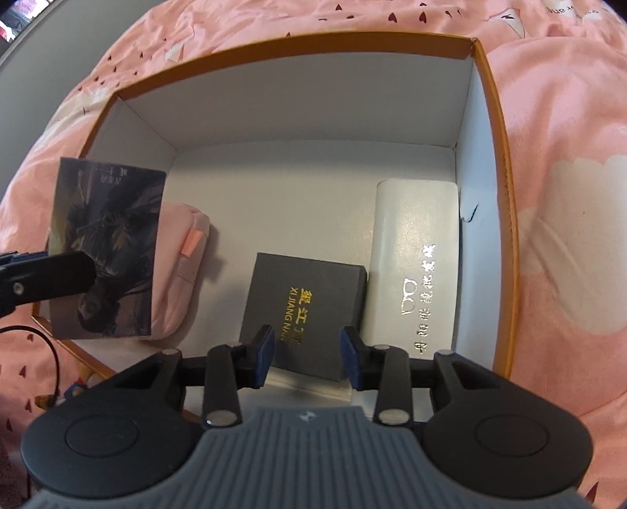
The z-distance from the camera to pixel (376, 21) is 23 cm.
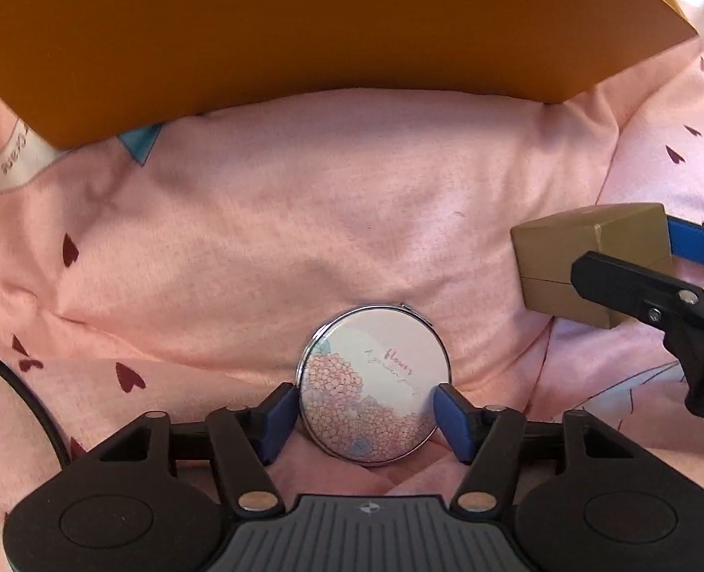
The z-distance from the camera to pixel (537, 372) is 18 cm.
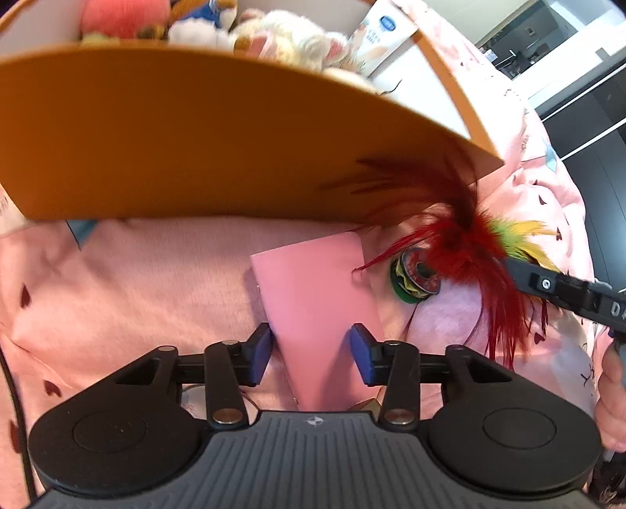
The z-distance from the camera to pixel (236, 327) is 16 cm.
